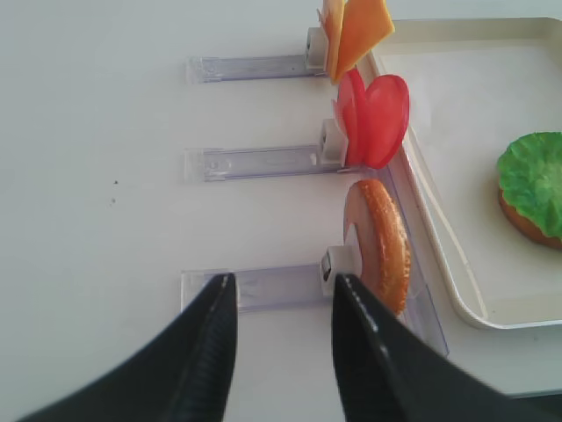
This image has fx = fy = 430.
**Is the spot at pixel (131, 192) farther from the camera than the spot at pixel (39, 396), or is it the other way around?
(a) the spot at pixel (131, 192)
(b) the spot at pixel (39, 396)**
a

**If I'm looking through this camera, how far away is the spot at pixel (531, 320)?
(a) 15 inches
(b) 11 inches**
b

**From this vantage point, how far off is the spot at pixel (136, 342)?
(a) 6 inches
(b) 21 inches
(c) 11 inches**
c

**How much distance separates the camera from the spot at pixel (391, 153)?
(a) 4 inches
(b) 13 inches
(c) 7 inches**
b

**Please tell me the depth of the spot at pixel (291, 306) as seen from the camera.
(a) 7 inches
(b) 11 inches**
b

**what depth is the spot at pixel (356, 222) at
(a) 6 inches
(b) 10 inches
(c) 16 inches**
b

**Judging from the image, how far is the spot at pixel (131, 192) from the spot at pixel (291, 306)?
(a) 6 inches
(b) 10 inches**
a

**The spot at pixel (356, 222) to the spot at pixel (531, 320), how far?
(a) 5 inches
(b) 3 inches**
a

